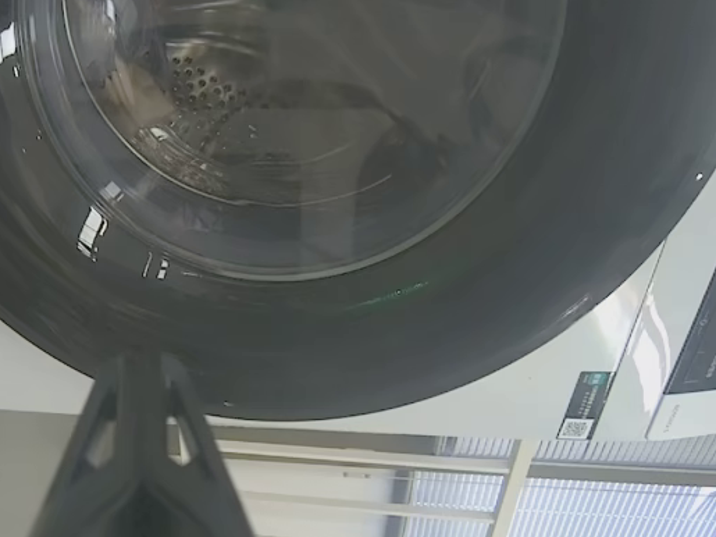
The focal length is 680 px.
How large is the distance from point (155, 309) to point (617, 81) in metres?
0.28

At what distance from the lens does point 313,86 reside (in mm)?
421

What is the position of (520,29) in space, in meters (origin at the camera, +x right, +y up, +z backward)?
(0.084, 0.127, -0.395)

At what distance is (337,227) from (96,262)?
0.15 meters

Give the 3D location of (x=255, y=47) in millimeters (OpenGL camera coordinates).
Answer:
(-60, 133, -409)

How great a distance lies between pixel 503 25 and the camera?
397 mm

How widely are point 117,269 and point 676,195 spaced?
0.30 m

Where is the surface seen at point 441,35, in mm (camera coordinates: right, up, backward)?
(45, 130, -404)

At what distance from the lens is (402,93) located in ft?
1.37

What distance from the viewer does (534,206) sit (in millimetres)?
414

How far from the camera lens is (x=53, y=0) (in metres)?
0.37

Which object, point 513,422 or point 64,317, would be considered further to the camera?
point 513,422

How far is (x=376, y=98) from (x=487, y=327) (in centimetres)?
15.0

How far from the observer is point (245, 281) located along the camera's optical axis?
428 mm

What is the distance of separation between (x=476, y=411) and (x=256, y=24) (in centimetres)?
30.5

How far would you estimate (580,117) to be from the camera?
39.3 cm

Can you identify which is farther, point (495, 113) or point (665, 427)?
point (665, 427)

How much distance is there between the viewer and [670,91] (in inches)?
14.73

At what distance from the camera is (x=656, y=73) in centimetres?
37.3

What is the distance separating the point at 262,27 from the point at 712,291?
31.5 cm

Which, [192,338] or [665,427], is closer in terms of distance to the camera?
[192,338]
